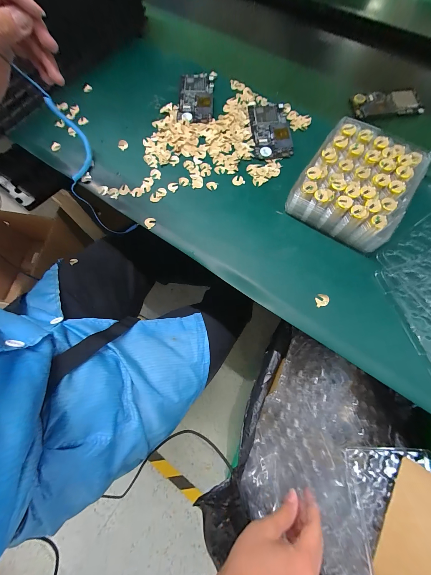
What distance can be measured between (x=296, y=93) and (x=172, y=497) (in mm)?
1299

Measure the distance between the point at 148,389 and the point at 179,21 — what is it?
0.65 m

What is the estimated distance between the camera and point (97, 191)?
360 millimetres

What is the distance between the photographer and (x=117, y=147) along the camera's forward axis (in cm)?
37.7

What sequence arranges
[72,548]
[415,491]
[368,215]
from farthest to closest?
[72,548], [415,491], [368,215]

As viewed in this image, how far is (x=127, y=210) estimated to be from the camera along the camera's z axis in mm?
348

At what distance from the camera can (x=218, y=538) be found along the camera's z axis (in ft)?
1.12

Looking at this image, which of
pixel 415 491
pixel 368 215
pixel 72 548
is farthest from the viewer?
pixel 72 548

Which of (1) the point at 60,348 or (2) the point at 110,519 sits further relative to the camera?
(2) the point at 110,519

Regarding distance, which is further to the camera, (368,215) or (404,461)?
(404,461)

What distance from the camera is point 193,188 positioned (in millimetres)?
361

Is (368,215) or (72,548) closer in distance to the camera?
(368,215)

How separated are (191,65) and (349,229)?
1.197ft

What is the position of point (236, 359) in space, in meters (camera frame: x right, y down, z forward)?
(0.090, 0.312, 0.957)

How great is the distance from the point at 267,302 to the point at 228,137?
11.21 inches

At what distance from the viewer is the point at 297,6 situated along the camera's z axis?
1.174 feet

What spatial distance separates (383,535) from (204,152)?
646 millimetres

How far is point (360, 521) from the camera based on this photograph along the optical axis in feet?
1.08

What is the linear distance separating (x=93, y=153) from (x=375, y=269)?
1.568ft

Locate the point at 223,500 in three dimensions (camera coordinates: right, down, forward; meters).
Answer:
(0.013, 0.341, 0.354)

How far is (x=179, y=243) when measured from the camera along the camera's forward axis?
334 mm

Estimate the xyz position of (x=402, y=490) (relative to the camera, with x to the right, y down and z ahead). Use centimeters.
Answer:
(28.6, 31.0, 33.8)

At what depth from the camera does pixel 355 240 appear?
314mm
